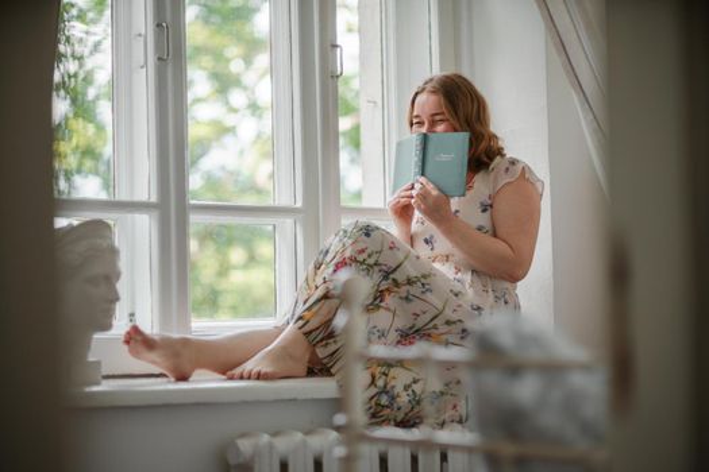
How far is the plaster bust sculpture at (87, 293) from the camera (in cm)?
156.1
